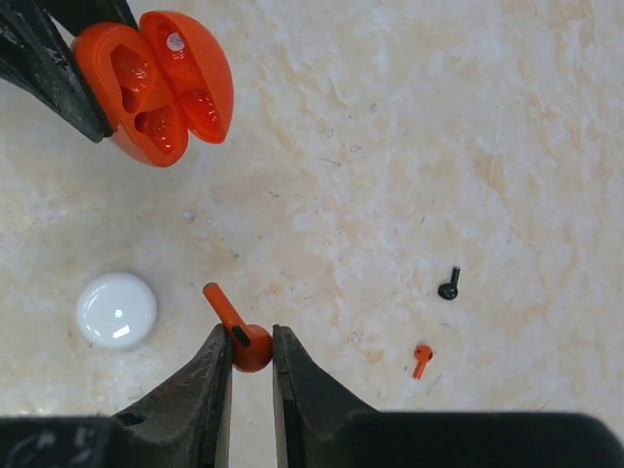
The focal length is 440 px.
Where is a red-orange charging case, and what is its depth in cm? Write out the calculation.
Position in the image: (159, 79)
Endpoints: (103, 108), (224, 53)
Apparent size = √((224 - 103)² + (108 - 53)²) = 133 px
Actual size ≈ 4.3 cm
Distance = focal length · actual size / apparent size = 440 · 4.3 / 133 = 14.2 cm
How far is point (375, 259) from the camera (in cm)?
36.9
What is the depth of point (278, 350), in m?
0.12
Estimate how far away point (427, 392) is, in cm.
40.5
